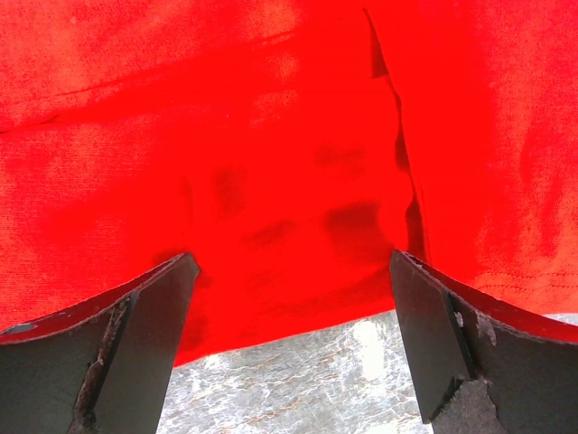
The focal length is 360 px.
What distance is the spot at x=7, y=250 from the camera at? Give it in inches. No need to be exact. 6 inches
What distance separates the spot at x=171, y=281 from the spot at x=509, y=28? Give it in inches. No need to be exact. 6 inches
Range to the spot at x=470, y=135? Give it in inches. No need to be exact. 6 inches
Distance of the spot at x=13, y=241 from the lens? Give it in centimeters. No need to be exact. 14 centimeters
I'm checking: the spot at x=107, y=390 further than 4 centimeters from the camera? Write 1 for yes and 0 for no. 1
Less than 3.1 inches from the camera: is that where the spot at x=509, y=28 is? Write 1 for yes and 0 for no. 0
